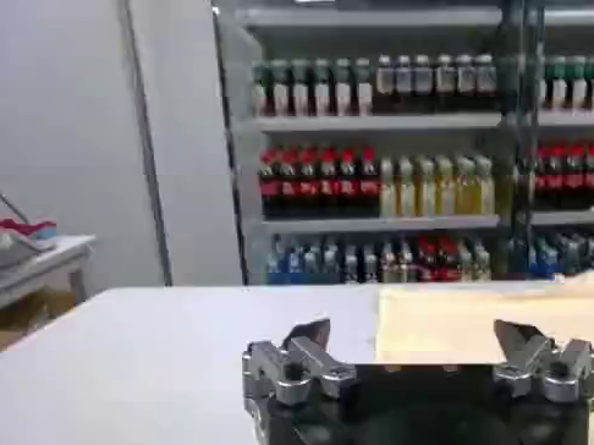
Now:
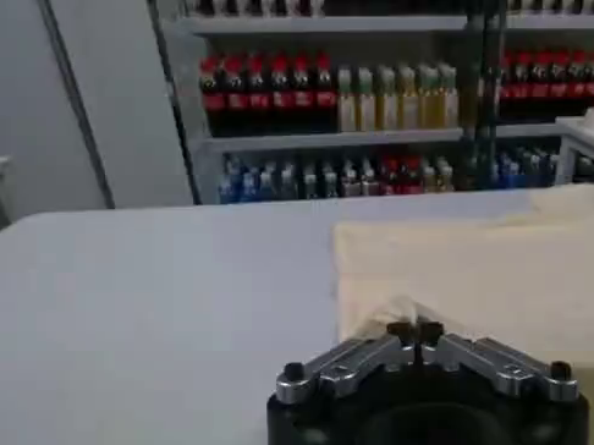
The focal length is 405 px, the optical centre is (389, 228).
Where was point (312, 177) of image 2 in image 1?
[353, 259]
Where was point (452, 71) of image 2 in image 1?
[488, 163]
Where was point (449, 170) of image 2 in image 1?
[486, 255]
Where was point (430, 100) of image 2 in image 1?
[467, 189]
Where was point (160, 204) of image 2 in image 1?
[212, 279]
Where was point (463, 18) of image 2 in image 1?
[498, 116]
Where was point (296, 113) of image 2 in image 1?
[342, 199]
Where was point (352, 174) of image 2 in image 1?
[391, 256]
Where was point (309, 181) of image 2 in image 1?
[350, 262]
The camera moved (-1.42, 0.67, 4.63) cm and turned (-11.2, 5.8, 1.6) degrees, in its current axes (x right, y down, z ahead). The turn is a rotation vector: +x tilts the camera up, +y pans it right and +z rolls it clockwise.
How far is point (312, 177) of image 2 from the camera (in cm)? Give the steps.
In image 1: (353, 259)
Lens distortion: small
Corrected for the turn = (353, 259) rotated by (11.2, -5.8, -1.6) degrees = (311, 181)
Parallax in y = 181 - 177 = 4 px, too small to triangulate
Depth by eye ≈ 143.9 cm
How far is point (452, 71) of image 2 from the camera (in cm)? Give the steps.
In image 1: (488, 163)
Lens distortion: small
Corrected for the turn = (488, 163) rotated by (11.2, -5.8, -1.6) degrees = (446, 78)
Parallax in y = 78 - 71 = 7 px, too small to triangulate
Depth by eye ≈ 136.8 cm
